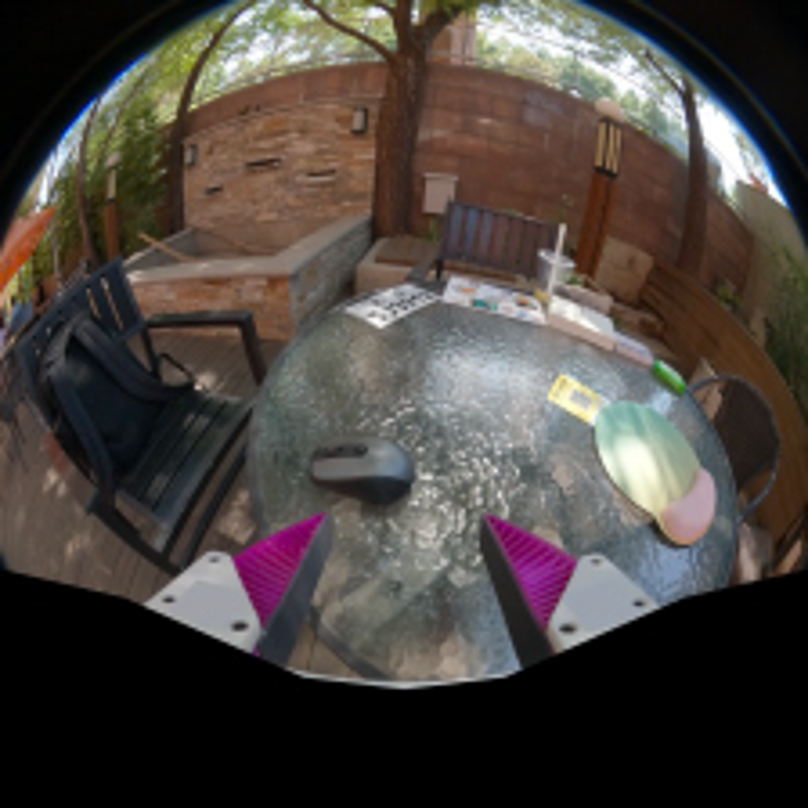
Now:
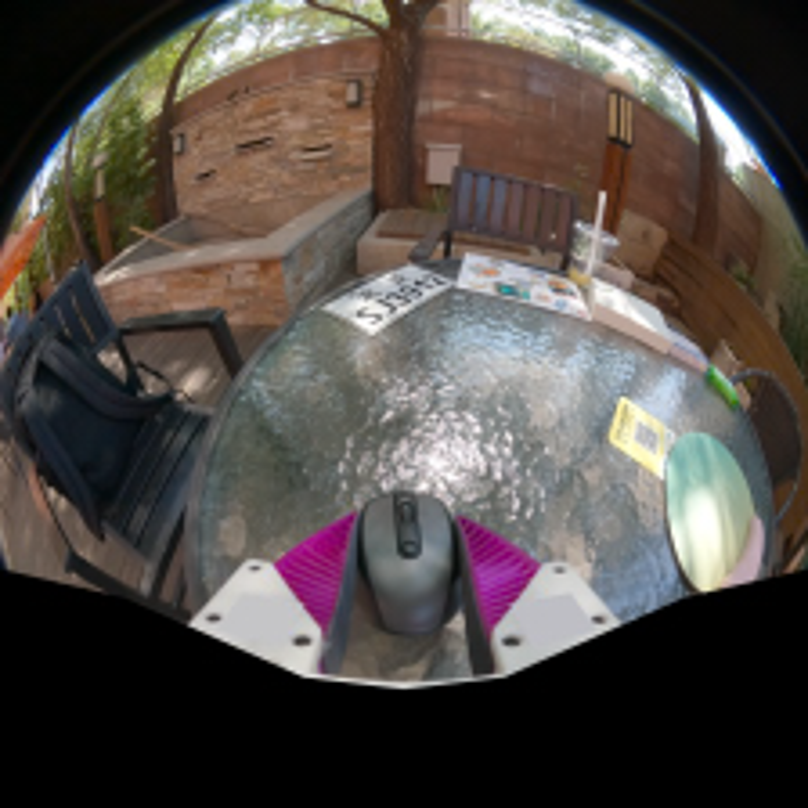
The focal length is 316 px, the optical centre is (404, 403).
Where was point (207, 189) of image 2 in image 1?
[215, 204]
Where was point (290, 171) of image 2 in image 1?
[295, 193]
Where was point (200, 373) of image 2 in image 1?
[206, 378]
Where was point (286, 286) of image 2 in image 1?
[291, 303]
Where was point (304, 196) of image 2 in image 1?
[307, 219]
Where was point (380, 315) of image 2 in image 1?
[383, 317]
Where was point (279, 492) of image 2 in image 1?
[320, 412]
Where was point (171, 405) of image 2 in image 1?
[192, 393]
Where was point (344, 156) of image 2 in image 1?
[347, 182]
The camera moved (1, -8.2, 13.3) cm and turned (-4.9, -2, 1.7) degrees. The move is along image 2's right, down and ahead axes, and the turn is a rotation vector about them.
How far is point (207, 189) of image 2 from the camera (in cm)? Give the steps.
In image 1: (215, 204)
Lens distortion: too large to triangulate
Depth by eye ≈ 242.6 cm
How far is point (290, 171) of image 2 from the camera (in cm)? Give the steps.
In image 1: (295, 193)
Lens distortion: too large to triangulate
Depth by eye ≈ 237.2 cm
